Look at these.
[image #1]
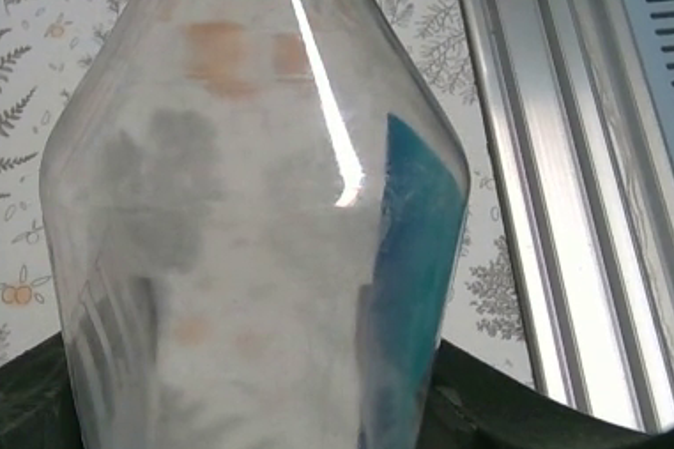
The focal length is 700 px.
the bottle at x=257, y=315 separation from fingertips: 7.4cm
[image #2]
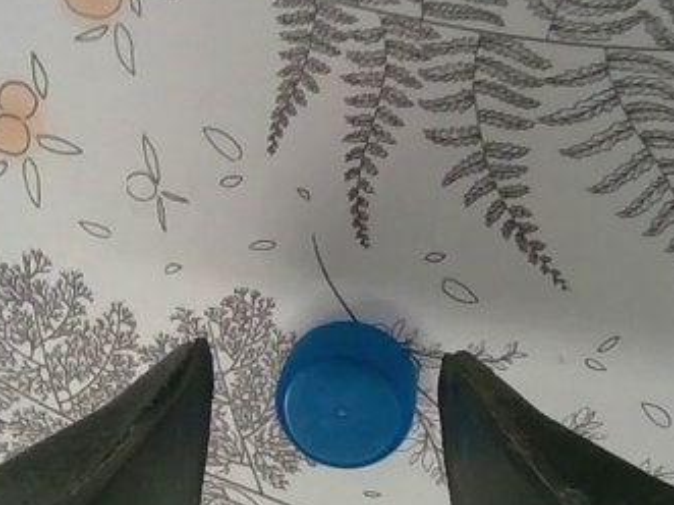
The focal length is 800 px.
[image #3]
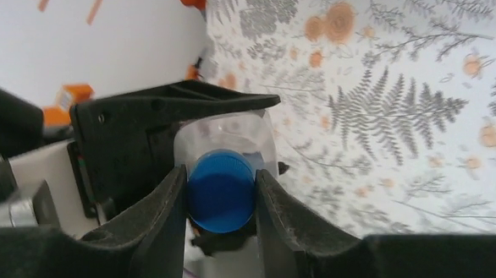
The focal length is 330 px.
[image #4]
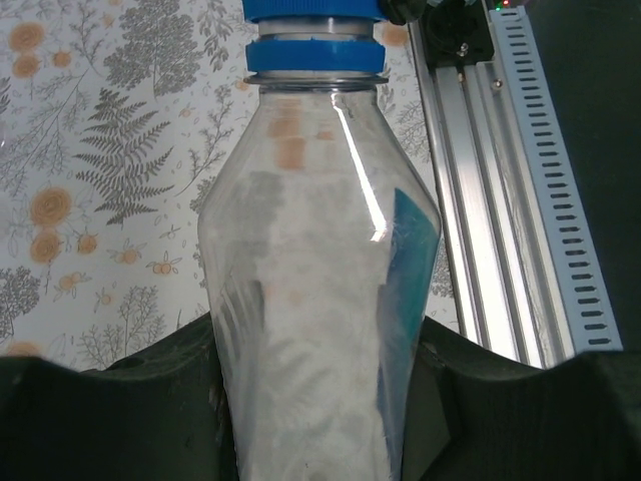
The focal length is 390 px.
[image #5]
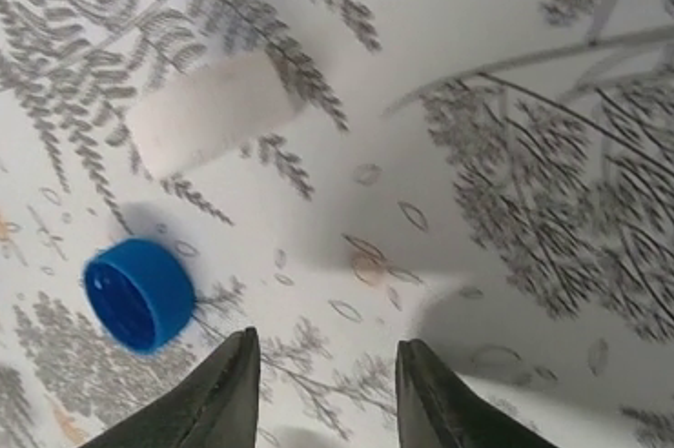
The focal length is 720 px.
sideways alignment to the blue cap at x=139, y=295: left 5.3cm
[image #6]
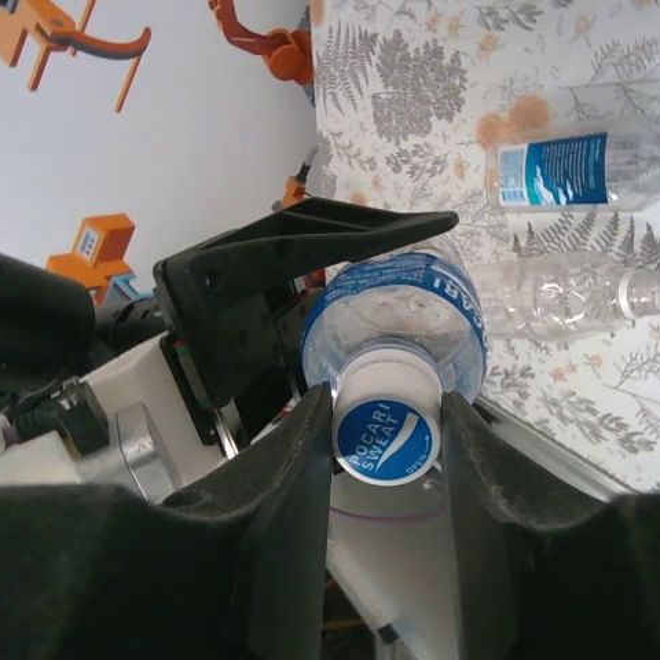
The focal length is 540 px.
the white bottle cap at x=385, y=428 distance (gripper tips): 1.4cm
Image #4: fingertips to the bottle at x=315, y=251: 7.8cm
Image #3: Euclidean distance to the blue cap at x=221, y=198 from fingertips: 1.4cm
